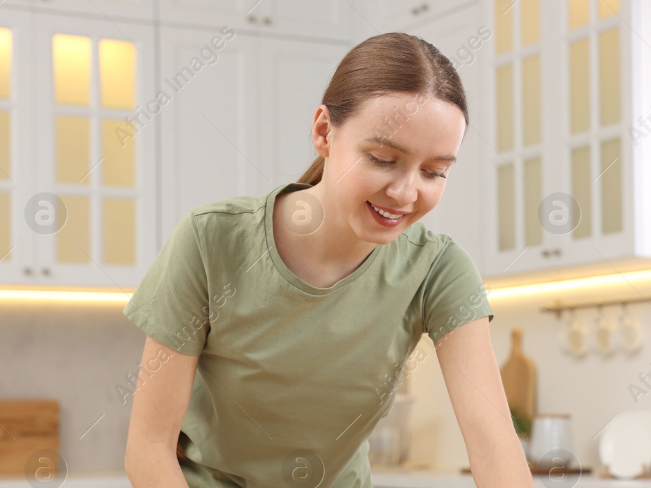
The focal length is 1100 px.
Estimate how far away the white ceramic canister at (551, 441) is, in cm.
328.7
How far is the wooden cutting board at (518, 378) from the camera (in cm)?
364.6
